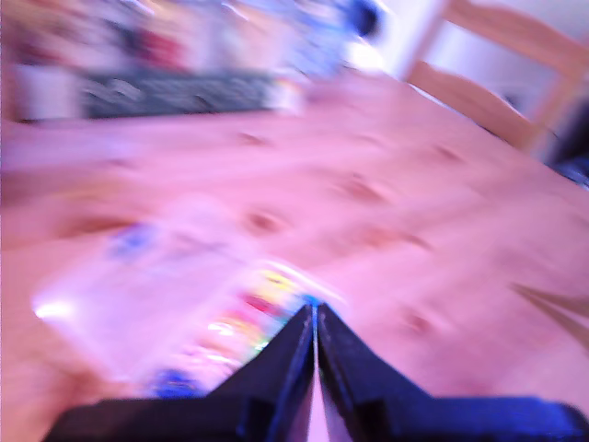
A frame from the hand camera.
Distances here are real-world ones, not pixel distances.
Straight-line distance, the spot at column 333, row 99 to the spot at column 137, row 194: 377 millimetres.
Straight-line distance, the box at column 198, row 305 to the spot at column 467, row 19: 759 millimetres.
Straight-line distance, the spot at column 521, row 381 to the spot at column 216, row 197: 270 millimetres.
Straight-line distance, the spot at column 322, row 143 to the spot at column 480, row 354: 299 millimetres.
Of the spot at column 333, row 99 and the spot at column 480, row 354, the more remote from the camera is the spot at column 333, row 99.
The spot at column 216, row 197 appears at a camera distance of 364 millimetres.
